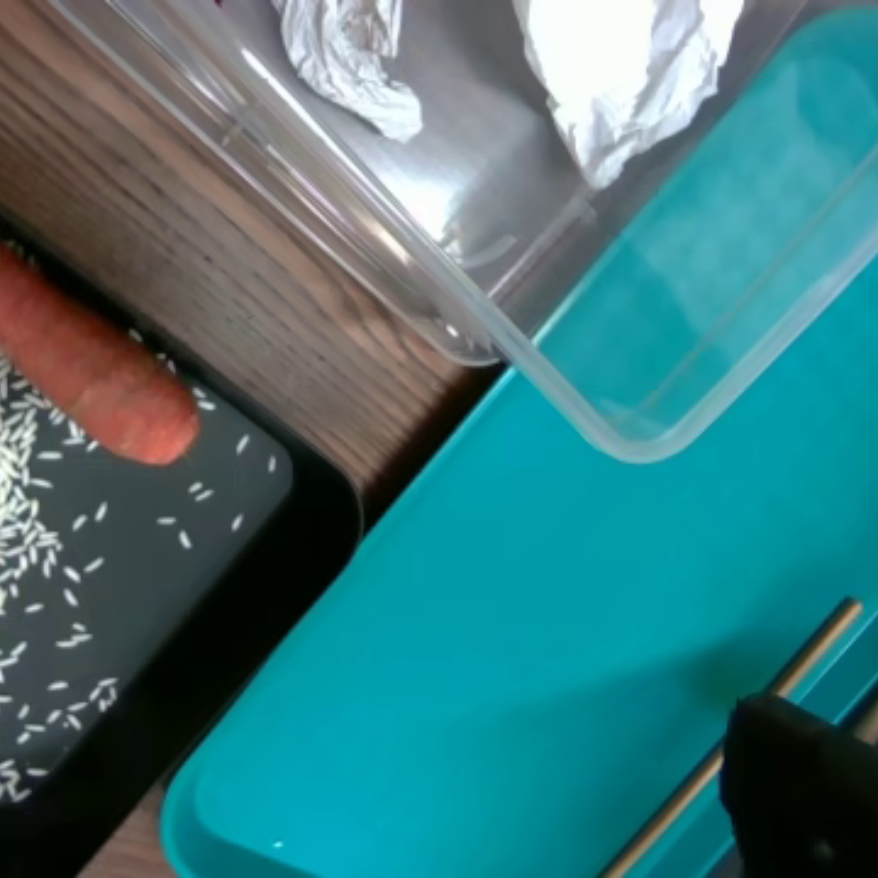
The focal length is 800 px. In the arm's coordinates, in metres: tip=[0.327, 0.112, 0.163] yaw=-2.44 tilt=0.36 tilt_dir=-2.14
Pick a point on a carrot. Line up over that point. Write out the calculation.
Carrot: at (71, 352)
Where the gripper would land: (173, 396)
Offset right in the image ≈ -0.025 m
Offset up in the image ≈ 0.013 m
Image right, in the arm's axes = (cos(yaw), sin(yaw)) = (cos(-2.44), sin(-2.44)) = (-0.764, -0.645)
Image up, in the arm's axes = (-sin(yaw), cos(yaw)) = (0.645, -0.764)
Move = offset right × image right + offset up × image up = -0.025 × (-0.764, -0.645) + 0.013 × (0.645, -0.764) = (0.027, 0.006) m
New position = tip + move = (0.327, 0.112) + (0.027, 0.006) = (0.354, 0.118) m
Distance to move = √(0.027² + 0.006²) = 0.028 m
Lined up already (within 0.02 m)? 0.028 ≥ 0.02, so no
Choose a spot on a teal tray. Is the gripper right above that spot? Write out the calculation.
Teal tray: at (469, 728)
Where the gripper would land: (173, 396)
Offset right in the image ≈ 0.118 m
Offset up in the image ≈ -0.168 m
Image right, in the arm's axes = (cos(yaw), sin(yaw)) = (cos(-2.44), sin(-2.44)) = (-0.764, -0.645)
Image up, in the arm's axes = (-sin(yaw), cos(yaw)) = (0.645, -0.764)
Move = offset right × image right + offset up × image up = 0.118 × (-0.764, -0.645) + (-0.168) × (0.645, -0.764) = (-0.199, 0.052) m
New position = tip + move = (0.327, 0.112) + (-0.199, 0.052) = (0.128, 0.164) m
Distance to move = √((-0.199)² + 0.052²) = 0.206 m
Lined up (within 0.02 m)? 0.206 ≥ 0.02, so no
